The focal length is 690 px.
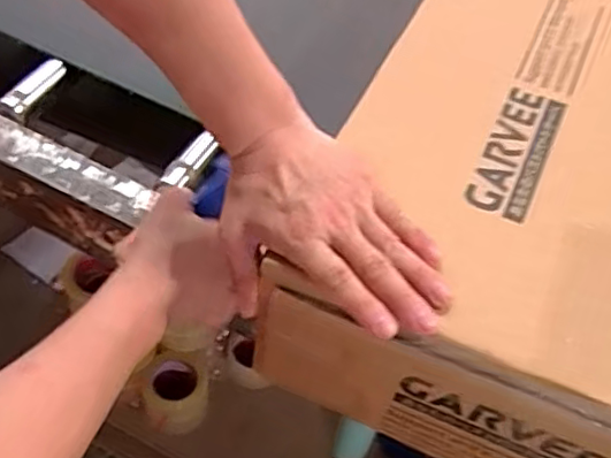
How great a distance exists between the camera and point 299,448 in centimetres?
118.3

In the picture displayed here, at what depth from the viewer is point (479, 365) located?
1.344 feet

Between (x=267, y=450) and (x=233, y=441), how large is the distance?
63 millimetres

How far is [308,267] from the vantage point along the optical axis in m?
0.417

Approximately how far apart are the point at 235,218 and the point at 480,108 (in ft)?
2.248

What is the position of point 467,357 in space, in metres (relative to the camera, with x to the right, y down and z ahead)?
(0.098, 0.078, 0.410)

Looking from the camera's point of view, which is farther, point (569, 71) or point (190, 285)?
point (569, 71)

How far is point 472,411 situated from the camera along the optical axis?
0.438 meters

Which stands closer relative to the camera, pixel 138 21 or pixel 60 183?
pixel 138 21

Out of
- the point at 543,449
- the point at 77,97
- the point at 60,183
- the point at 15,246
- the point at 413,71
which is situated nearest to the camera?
the point at 543,449

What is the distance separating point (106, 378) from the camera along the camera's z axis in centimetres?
41.0

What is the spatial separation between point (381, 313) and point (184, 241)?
15.3cm

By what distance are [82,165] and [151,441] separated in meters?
0.680

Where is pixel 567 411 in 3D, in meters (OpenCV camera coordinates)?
(0.157, 0.109, 0.402)

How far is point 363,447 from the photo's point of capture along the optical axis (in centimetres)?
116.4

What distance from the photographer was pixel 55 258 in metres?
1.518

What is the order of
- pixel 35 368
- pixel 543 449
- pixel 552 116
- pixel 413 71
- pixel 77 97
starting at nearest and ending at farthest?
1. pixel 35 368
2. pixel 543 449
3. pixel 552 116
4. pixel 77 97
5. pixel 413 71

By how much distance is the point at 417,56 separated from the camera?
1.041 meters

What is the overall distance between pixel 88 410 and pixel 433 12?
79.3 centimetres

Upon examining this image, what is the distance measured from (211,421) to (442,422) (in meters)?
0.805

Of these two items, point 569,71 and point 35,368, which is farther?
point 569,71

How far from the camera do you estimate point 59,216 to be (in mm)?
695

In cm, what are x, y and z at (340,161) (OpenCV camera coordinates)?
(2.2, -4.3, 45.1)
